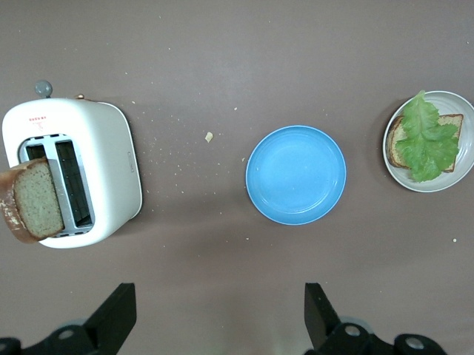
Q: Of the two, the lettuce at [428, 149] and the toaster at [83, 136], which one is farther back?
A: the lettuce
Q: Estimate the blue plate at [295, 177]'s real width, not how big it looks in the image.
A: 20 centimetres
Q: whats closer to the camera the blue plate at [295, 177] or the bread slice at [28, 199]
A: the bread slice
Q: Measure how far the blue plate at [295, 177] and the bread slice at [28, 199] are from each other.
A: 44 centimetres
